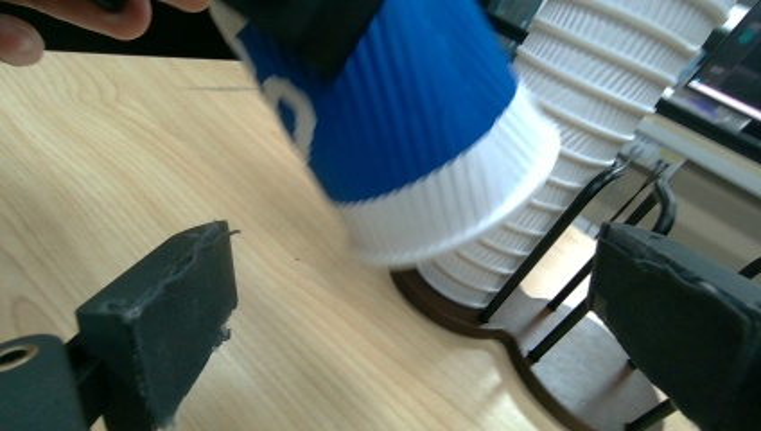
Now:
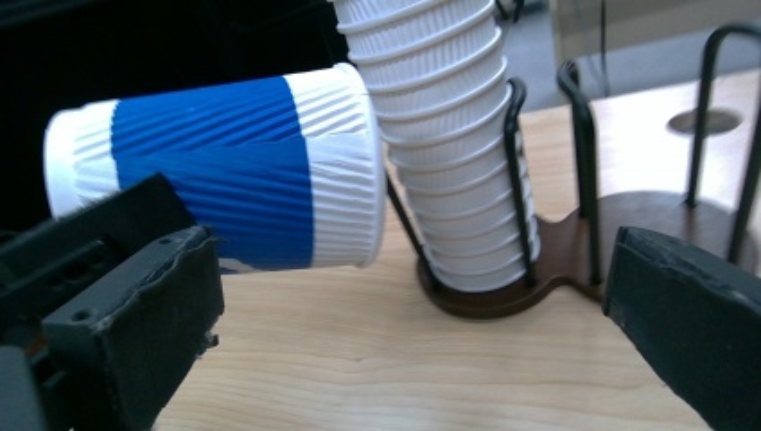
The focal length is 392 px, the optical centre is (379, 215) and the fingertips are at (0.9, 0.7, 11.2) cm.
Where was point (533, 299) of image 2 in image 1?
[475, 332]
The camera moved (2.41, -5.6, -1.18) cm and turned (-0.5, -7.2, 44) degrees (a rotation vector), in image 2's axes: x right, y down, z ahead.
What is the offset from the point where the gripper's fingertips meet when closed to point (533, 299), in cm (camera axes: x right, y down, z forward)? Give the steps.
Same point in image 1: (475, 332)
Lens distortion: small
With the camera's turn undone = (475, 332) rotated by (0.5, 7.2, -44) degrees = (581, 212)
Shift in y = 212 − 299 = -87 px
Pixels from centre = 212 − 215 = -3 px
Depth = (focal length × move down − pixels from centre × move ahead) ÷ shift = (392 × (-5.6) − (-3) × (-1.18)) ÷ (-87) = (-2195.2 − 3.54) ÷ (-87) = -2198.74 ÷ (-87) = 25.3 cm
Right of the camera ≈ 10.1 cm
Down from the camera ≈ 5.5 cm
From the fingertips = (right, down, depth) − fingertips = (10.1, 5.5, 25.3) − (0.9, 0.7, 11.2) = (9.2, 4.8, 14.1) cm
Would the fingertips close on that exact spot? no
